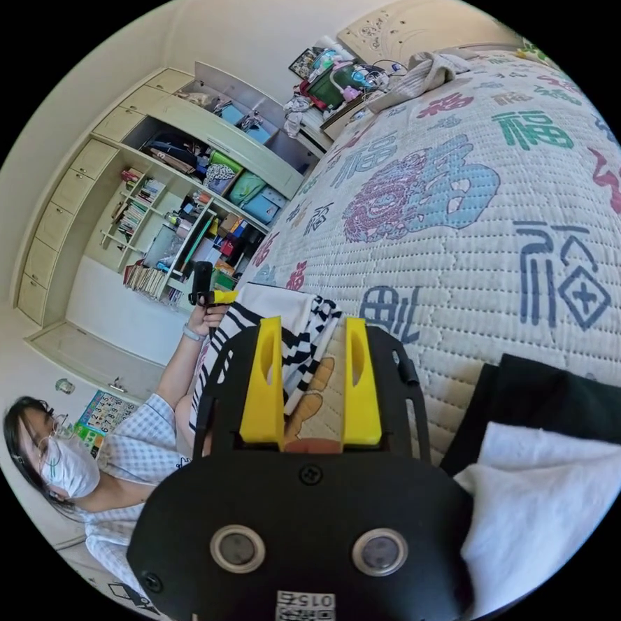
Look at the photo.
The depth at the spot at pixel x=206, y=233 is 2.04 meters.
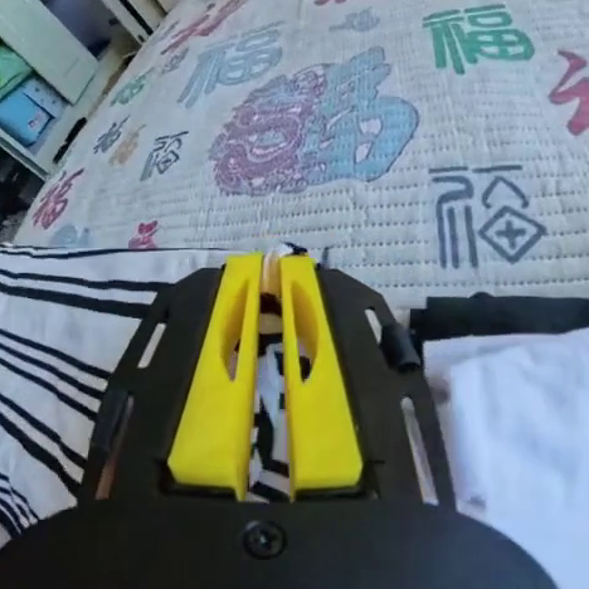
The depth at the spot at pixel x=113, y=524 is 0.05 meters.
